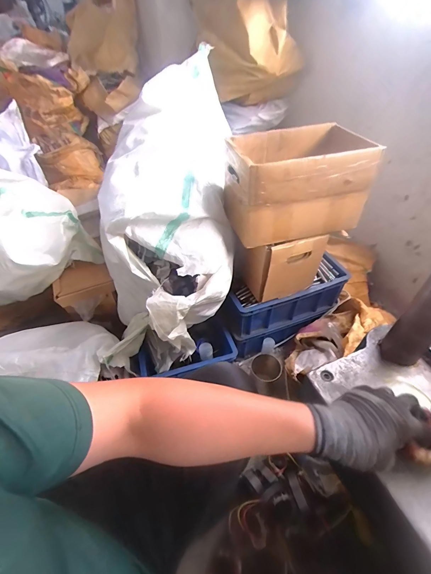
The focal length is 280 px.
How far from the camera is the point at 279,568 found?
57.6 centimetres

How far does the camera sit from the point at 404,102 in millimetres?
885

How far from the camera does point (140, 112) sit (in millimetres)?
803

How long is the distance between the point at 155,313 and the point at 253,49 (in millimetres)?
1041

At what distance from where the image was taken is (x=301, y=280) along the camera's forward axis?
81.2 centimetres

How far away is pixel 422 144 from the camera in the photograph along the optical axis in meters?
0.884

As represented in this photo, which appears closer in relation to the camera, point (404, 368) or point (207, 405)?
point (207, 405)

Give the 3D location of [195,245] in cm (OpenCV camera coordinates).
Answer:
(-4.9, -9.9, 67.1)

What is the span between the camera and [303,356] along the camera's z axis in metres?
0.921

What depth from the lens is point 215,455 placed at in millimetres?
353

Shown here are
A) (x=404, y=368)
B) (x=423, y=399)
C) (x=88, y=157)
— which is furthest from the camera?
(x=88, y=157)

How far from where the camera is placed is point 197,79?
2.846 feet

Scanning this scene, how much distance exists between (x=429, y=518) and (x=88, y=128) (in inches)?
82.52

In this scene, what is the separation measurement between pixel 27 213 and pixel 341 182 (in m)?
0.852

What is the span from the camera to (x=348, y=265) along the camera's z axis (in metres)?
1.077

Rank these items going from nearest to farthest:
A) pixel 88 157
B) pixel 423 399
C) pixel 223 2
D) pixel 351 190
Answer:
pixel 423 399
pixel 351 190
pixel 223 2
pixel 88 157

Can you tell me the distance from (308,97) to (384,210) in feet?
1.884

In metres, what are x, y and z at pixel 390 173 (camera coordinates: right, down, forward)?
(0.634, -0.413, 1.020)

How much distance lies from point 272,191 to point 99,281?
1.864 ft

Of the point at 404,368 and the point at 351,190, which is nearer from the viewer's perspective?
the point at 404,368

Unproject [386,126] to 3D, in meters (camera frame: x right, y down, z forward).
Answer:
(0.577, -0.542, 0.947)

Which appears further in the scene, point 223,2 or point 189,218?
point 223,2

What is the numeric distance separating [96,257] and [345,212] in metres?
0.735
